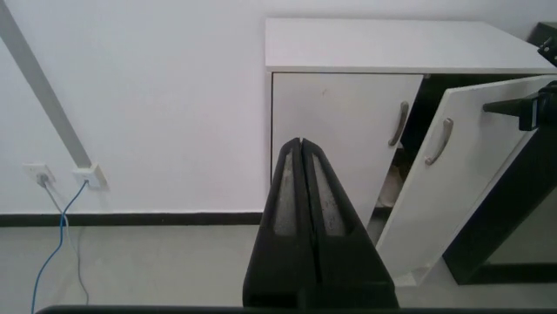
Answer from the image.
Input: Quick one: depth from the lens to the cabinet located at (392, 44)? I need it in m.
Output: Approximately 0.43 m.
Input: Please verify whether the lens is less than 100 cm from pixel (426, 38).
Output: Yes.
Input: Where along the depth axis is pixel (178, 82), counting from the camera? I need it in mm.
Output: Approximately 613 mm.
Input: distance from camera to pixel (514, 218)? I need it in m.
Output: Approximately 0.60 m.
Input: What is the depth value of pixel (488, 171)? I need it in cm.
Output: Approximately 50 cm.
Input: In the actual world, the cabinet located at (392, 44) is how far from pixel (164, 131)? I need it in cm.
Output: Approximately 53 cm.
